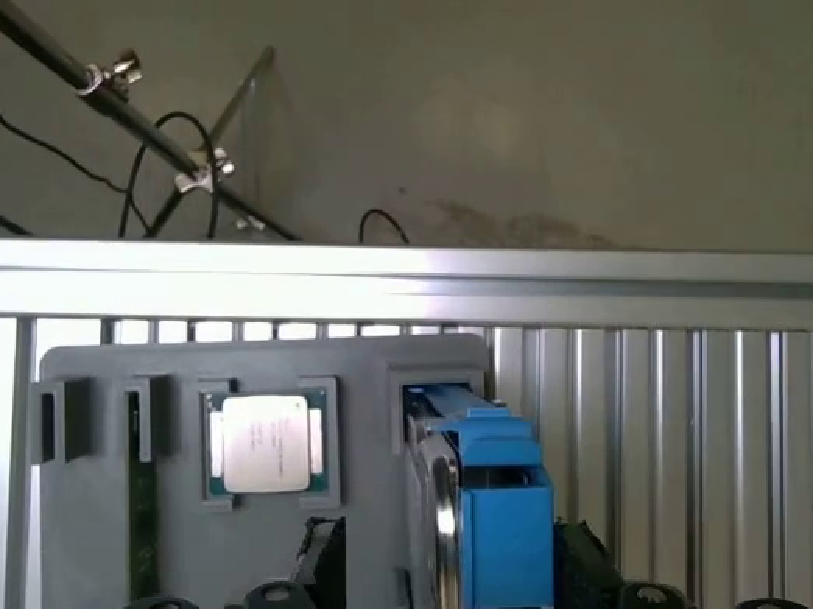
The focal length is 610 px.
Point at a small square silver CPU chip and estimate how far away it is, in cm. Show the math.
Pixel: (265, 429)
Edges: (260, 395), (263, 490)
Span in the image = √((263 − 260)² + (490 − 395)²) = 95 px
Actual span ≈ 4.2 cm
Distance from the camera = focal length × actual span ÷ span in the image = 610 × 4.2 ÷ 95 = 27.0 cm
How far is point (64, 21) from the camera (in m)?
1.16
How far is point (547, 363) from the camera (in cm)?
29.5
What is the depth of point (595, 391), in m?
0.30
